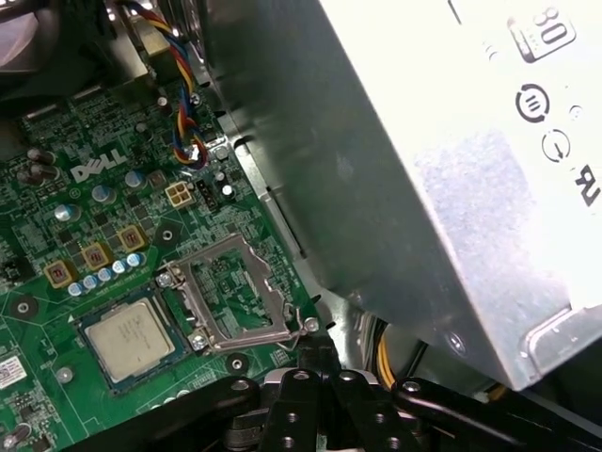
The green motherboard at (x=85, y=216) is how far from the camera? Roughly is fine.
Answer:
Somewhere near 18cm.
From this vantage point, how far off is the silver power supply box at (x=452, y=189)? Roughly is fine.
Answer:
It's 6cm away.
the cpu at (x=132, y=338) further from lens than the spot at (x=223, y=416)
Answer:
Yes.
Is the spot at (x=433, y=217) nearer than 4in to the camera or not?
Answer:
Yes.
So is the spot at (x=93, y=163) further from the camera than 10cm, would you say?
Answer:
Yes.
